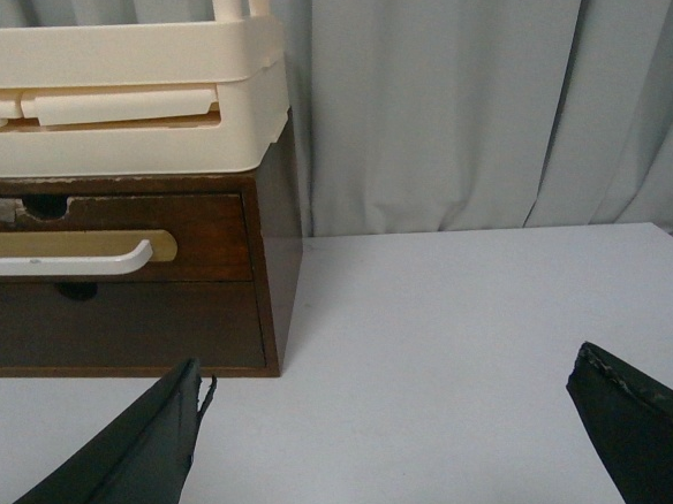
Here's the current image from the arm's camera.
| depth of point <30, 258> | 35 centimetres |
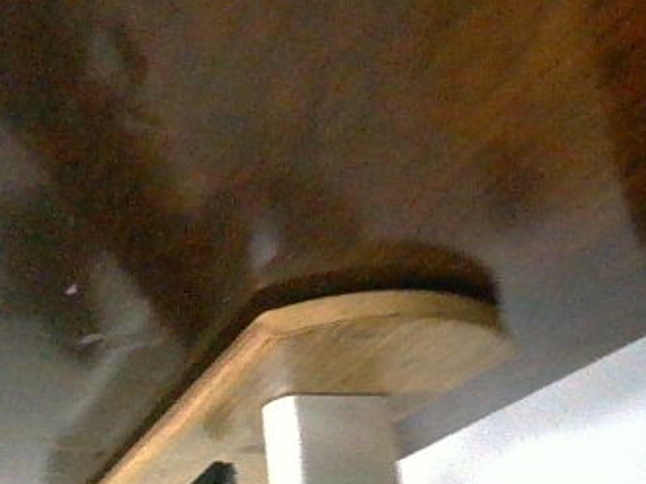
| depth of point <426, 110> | 5 centimetres |
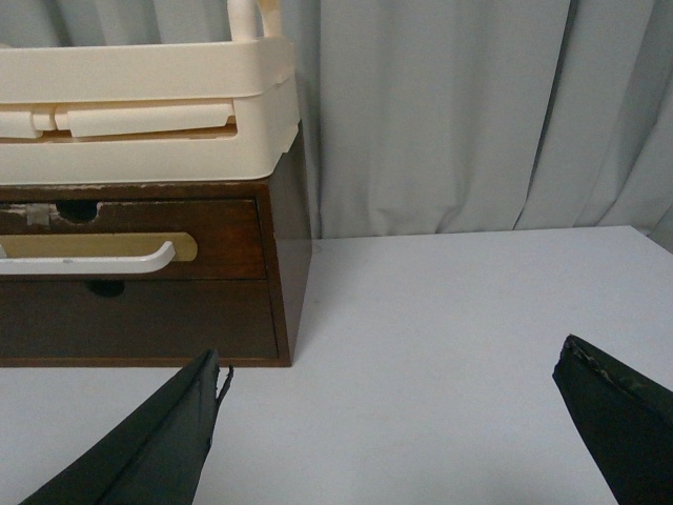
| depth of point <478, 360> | 46 centimetres |
